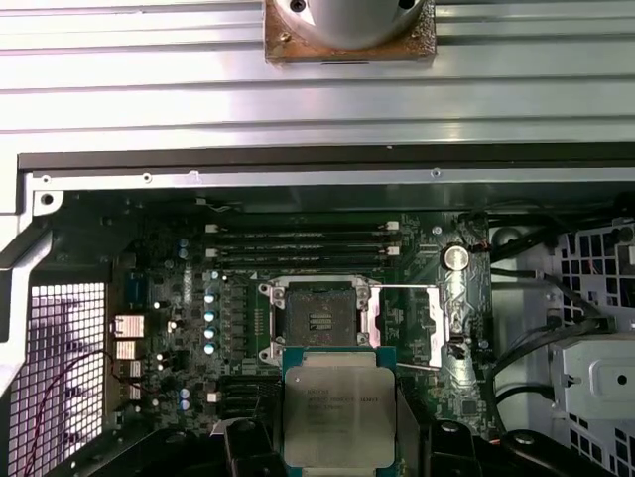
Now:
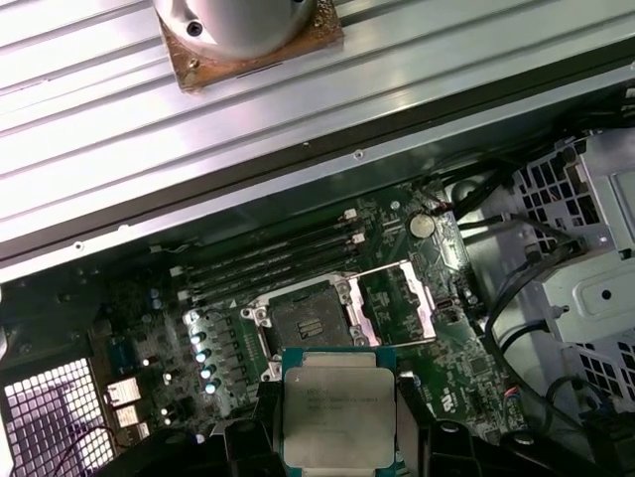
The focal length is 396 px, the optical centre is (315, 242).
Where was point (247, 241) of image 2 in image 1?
[285, 221]
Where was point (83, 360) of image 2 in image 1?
[102, 284]
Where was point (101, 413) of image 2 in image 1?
[103, 340]
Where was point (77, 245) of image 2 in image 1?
[146, 177]
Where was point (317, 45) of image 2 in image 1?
[408, 55]
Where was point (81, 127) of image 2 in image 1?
[161, 66]
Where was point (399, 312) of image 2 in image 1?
[408, 333]
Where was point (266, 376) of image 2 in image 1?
[264, 354]
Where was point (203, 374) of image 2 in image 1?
[207, 333]
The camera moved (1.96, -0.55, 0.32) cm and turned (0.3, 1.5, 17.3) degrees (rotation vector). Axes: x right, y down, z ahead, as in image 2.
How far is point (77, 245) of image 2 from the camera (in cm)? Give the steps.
In image 1: (146, 177)
Lens distortion: small
Without the rotation = (146, 177) rotated by (-0.3, -1.5, -17.3) degrees = (122, 234)
Shift in x = 122 − 77 = 45 px
Pixels from centre = 122 − 315 = -193 px
Depth = (focal length × move right − pixels from centre × move ahead) ÷ shift = (396 × 1.96 − (-193) × 0.32) ÷ 45 = (776.16 − (-61.76)) ÷ 45 = 837.92 ÷ 45 = 18.6 cm
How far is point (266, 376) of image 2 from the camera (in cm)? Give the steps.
In image 1: (264, 354)
Lens distortion: small
Without the rotation = (264, 354) rotated by (-0.3, -1.5, -17.3) degrees = (290, 368)
Shift in x = 290 − 266 = 24 px
Pixels from centre = 290 − 315 = -25 px
Depth = (focal length × move right − pixels from centre × move ahead) ÷ shift = (396 × 1.96 − (-25) × 0.32) ÷ 24 = (776.16 − (-8)) ÷ 24 = 784.16 ÷ 24 = 32.7 cm
